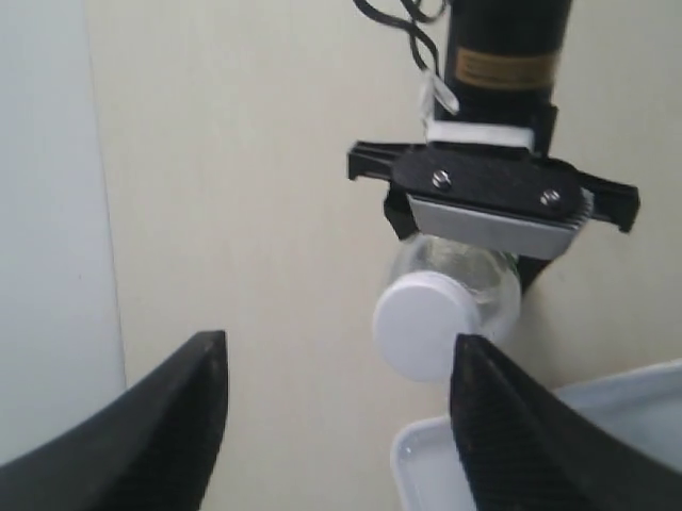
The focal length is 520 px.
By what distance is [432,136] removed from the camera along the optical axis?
10.23 inches

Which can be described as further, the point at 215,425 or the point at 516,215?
the point at 516,215

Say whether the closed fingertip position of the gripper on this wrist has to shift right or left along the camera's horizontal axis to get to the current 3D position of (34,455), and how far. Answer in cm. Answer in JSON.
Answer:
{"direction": "left", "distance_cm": 4.1}

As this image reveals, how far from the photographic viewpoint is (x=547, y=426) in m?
0.080

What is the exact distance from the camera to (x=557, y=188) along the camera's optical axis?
219 mm

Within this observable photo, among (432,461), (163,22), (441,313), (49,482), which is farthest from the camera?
(163,22)

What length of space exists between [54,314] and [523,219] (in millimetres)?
501

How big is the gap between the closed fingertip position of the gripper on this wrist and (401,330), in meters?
0.095

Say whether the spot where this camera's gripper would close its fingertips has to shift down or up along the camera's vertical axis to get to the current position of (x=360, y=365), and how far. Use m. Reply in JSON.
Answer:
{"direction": "down", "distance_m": 0.086}

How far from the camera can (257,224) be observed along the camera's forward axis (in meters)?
0.523

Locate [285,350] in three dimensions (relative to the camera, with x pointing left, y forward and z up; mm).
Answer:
(51, 495, -112)

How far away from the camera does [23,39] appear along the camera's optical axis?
60.1 cm

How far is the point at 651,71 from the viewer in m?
0.385

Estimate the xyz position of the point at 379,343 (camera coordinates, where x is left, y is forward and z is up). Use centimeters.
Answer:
(-1.7, 21.6, -4.6)

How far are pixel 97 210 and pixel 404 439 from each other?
1.432 ft

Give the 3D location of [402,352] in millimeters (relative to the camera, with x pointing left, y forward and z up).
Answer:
(-26, 212, -49)

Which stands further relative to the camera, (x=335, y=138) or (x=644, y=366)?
(x=335, y=138)

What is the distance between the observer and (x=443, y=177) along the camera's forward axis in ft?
0.778

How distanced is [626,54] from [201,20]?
0.420 metres

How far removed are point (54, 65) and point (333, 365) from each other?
19.04 inches

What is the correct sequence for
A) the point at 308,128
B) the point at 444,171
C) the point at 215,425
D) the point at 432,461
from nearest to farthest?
the point at 215,425 < the point at 444,171 < the point at 432,461 < the point at 308,128

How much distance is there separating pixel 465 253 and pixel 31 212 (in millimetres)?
486

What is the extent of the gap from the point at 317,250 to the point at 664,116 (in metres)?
0.294

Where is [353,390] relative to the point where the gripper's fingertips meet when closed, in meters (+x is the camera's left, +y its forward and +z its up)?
(-0.011, 0.342, -0.107)

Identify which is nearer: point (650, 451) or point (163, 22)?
point (650, 451)

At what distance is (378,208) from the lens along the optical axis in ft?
1.532

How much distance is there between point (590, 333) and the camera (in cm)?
38.8
